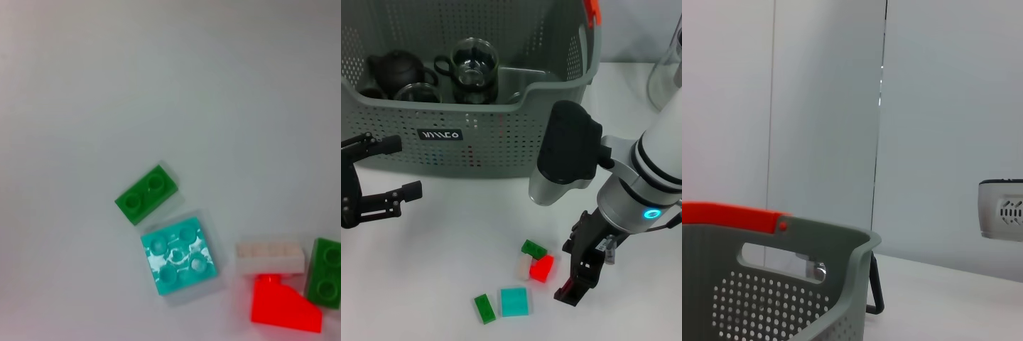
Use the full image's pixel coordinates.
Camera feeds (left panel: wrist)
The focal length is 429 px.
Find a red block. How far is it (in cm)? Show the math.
Pixel: (285, 307)
Endpoints: (252, 296), (317, 307)
Size in the image = sqrt((317 - 252)**2 + (307 - 296)**2) = 66 px
True size ~ 3.0 cm
Depth = focal length * true size / size in the image = 429 * 3.0 / 66 = 19.5 cm
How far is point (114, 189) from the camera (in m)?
0.239
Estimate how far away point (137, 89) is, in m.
0.253
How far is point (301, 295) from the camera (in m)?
0.213
